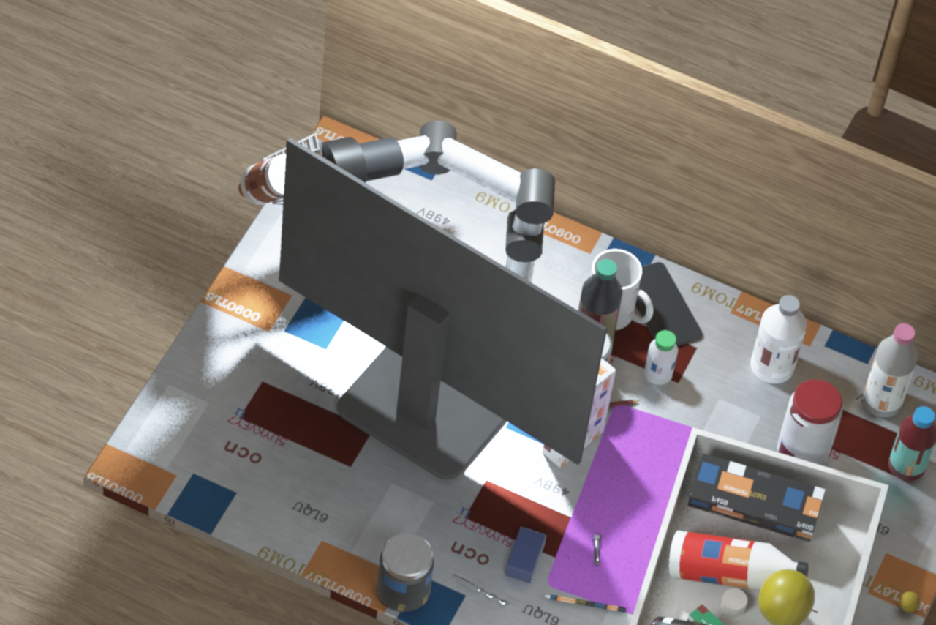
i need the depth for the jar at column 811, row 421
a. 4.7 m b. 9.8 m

a

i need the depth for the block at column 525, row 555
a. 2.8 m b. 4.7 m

b

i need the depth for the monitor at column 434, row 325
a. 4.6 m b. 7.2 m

a

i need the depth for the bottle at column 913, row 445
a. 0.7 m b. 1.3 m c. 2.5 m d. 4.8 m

d

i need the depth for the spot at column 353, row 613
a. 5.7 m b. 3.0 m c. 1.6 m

a

